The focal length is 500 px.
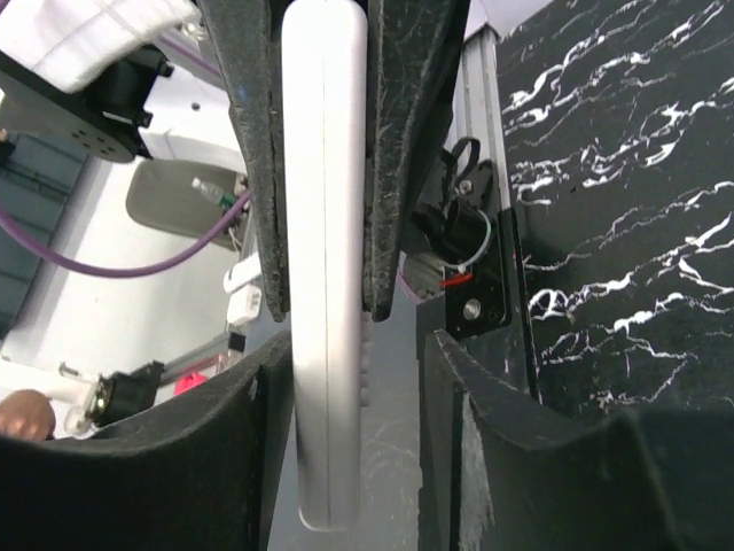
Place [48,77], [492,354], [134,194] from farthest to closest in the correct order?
[134,194], [492,354], [48,77]

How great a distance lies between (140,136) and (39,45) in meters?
0.091

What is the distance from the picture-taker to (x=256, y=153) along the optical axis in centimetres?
10.6

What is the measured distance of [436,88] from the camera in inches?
4.21

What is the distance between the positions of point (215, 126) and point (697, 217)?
373 millimetres

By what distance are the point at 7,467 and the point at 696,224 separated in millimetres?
418

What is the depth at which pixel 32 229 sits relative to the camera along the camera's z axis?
79.67 inches

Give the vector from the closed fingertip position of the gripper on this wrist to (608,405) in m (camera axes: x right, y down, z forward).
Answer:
(0.178, 0.075, 0.203)

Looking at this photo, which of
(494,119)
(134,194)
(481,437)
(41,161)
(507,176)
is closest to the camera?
(481,437)

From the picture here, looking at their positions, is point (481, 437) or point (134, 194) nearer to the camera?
point (481, 437)

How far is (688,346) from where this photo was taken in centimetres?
32.7

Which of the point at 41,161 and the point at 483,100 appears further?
the point at 41,161

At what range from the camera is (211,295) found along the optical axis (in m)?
2.359

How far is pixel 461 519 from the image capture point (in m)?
0.086

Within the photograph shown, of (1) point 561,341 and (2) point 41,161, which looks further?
(2) point 41,161

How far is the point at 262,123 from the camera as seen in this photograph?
104 mm

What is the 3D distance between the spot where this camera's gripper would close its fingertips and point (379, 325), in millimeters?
432

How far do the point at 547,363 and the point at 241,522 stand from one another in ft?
1.166

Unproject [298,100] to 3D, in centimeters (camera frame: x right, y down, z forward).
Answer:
(-1.3, -3.4, 9.7)

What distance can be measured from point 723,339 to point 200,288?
2.256 m

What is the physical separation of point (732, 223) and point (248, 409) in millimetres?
373

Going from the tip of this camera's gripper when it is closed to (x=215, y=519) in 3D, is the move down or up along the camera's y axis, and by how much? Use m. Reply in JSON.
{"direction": "down", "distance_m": 0.018}

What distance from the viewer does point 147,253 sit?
2.172 meters

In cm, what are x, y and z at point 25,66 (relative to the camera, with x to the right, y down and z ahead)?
(-22.5, -13.8, 33.5)

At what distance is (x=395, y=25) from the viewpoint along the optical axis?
0.326 ft

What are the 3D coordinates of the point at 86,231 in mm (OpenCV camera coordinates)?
(-1183, -186, 2136)

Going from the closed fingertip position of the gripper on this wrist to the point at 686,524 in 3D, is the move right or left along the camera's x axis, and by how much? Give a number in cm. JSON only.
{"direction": "right", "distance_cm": 2.2}
